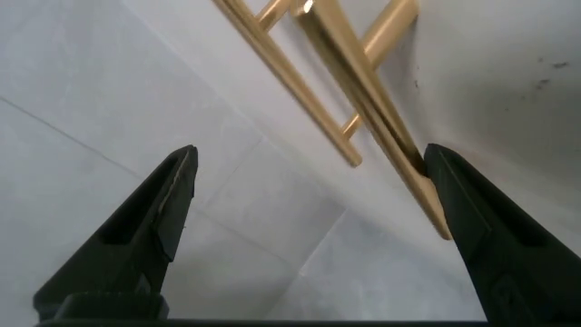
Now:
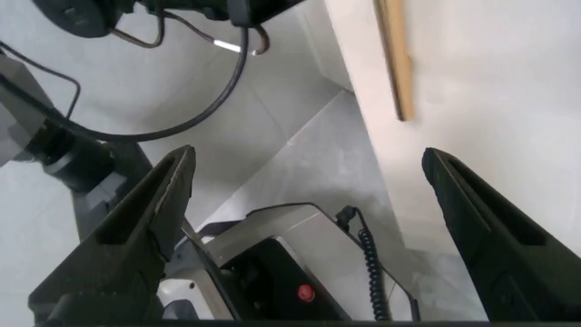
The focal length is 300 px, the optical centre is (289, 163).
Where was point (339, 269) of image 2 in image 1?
out of view
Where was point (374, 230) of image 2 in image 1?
out of view
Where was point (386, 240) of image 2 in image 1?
out of view
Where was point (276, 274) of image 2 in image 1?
out of view
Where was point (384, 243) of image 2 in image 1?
out of view
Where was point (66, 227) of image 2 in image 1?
out of view
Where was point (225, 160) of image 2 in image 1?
[229, 308]
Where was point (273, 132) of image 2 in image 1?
[280, 265]
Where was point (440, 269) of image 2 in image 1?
out of view
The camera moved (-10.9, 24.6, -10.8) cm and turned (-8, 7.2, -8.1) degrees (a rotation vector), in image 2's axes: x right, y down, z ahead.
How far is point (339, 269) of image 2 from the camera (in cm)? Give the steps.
Match in image 1: out of view, so can't triangulate
Depth ≈ 69.6 cm
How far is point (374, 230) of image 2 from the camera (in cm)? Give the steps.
Match in image 1: out of view, so can't triangulate
Depth ≈ 72.0 cm
